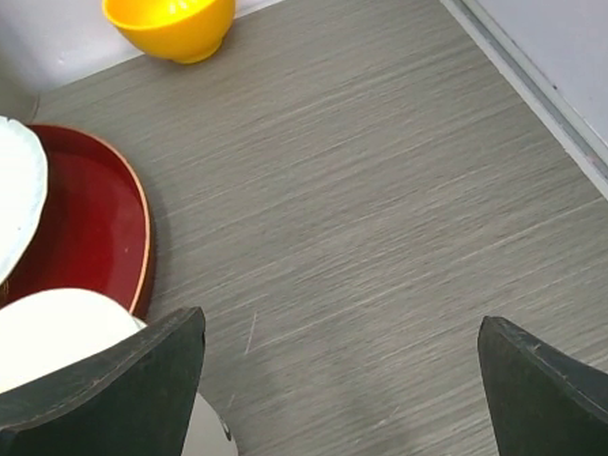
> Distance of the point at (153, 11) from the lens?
50.0 cm
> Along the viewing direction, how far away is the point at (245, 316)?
33.2 cm
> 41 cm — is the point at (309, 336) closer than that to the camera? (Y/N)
Y
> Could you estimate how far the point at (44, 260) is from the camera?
39.5 cm
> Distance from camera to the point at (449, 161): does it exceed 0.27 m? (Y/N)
Y
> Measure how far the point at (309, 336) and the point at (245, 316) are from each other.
4.4 cm
